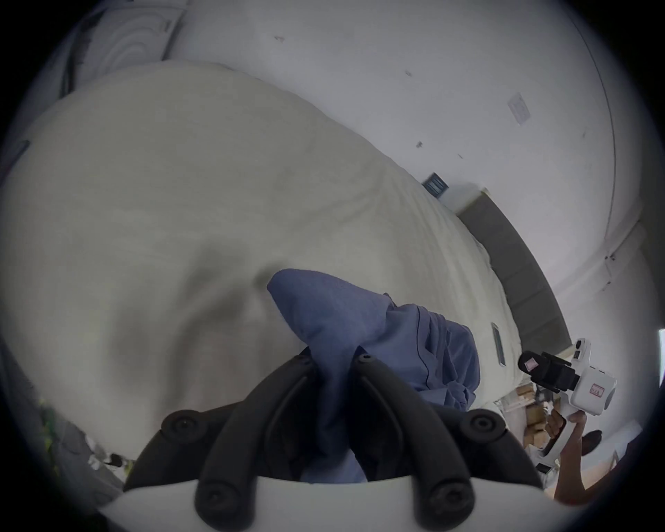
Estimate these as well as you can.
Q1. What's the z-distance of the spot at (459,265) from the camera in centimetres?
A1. 57.5

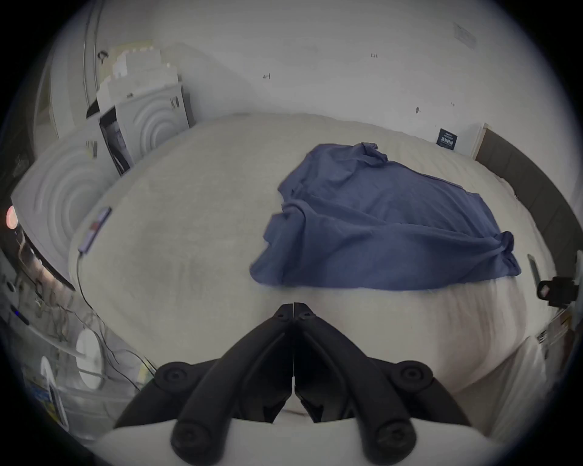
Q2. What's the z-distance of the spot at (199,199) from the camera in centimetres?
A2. 31.9

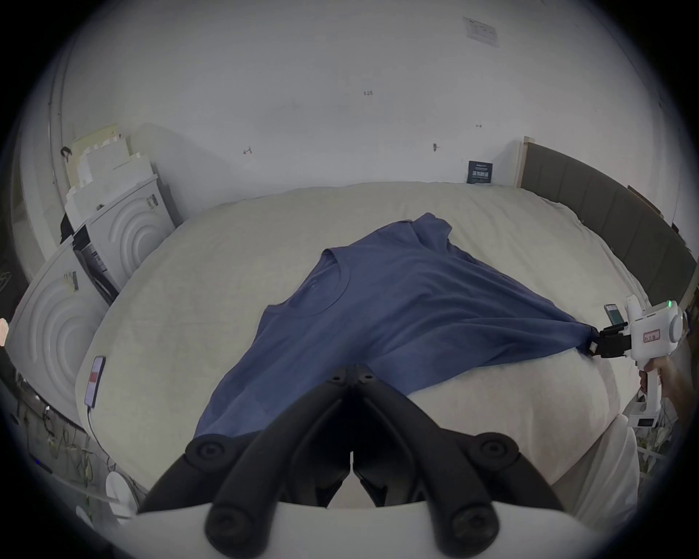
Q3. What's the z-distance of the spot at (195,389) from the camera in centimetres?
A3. 25.4

